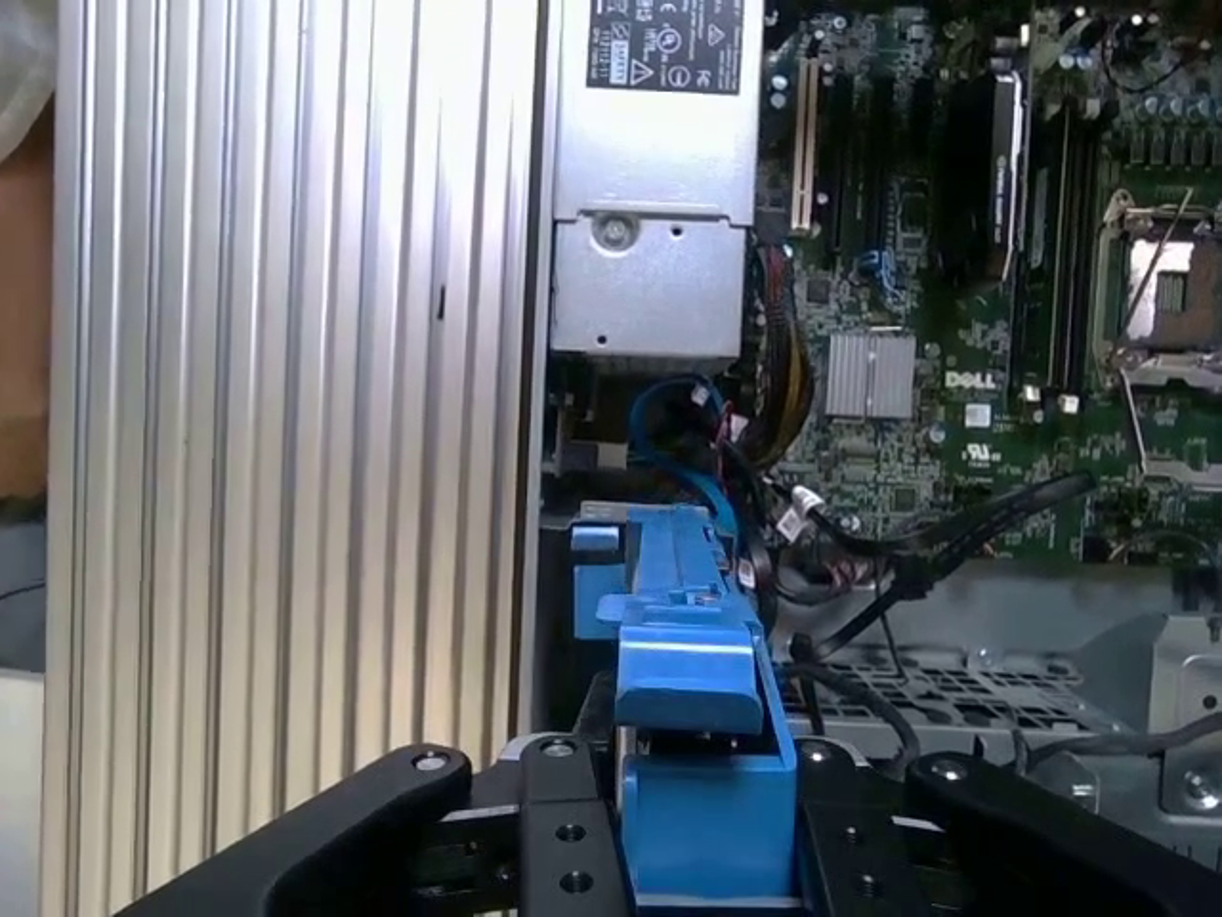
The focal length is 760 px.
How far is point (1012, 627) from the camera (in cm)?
40.7
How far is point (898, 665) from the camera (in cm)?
38.8
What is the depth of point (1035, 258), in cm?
36.7
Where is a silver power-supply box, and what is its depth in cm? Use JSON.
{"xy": [659, 77], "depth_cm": 24.2}
